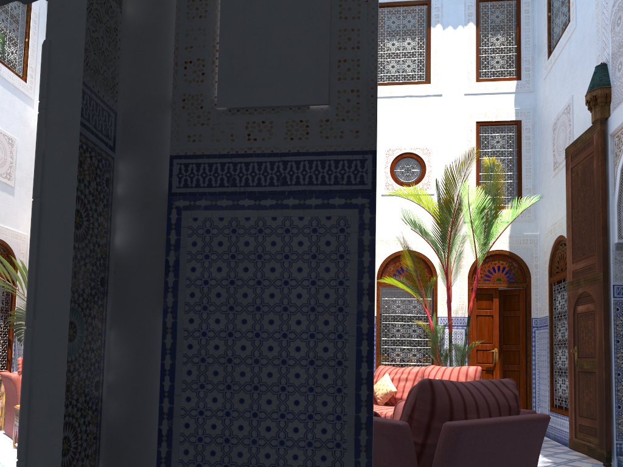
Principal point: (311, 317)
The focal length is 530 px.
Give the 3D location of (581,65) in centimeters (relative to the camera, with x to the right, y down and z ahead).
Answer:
(227, -211, 447)

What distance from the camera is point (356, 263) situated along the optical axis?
115 cm

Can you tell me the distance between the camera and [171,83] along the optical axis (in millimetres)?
1253

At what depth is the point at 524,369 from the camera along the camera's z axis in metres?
5.55

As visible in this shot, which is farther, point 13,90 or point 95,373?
point 13,90

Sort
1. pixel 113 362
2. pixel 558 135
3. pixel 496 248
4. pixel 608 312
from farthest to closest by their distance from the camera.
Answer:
pixel 496 248 > pixel 558 135 > pixel 608 312 > pixel 113 362

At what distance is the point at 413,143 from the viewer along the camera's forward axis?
19.2ft

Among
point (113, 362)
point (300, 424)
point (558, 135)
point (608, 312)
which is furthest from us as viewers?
point (558, 135)

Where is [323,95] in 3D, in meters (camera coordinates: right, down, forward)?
(0.03, -0.50, 1.19)

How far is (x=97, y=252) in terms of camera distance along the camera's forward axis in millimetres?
1168

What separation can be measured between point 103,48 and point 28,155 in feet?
19.0

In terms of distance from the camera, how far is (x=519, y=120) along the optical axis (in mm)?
5722

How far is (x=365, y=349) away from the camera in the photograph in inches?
44.8

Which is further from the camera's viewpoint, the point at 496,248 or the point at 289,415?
the point at 496,248

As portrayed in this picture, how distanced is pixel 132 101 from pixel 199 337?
1.93ft

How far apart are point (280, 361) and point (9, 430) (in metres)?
4.22

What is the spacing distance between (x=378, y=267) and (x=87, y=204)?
4.81 meters

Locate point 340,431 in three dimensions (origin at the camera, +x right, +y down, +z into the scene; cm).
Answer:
(6, 24, 113)

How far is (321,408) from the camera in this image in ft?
3.74

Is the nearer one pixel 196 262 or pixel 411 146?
pixel 196 262

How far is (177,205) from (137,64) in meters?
0.37

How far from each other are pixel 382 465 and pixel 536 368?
429cm

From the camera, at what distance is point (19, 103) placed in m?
5.94
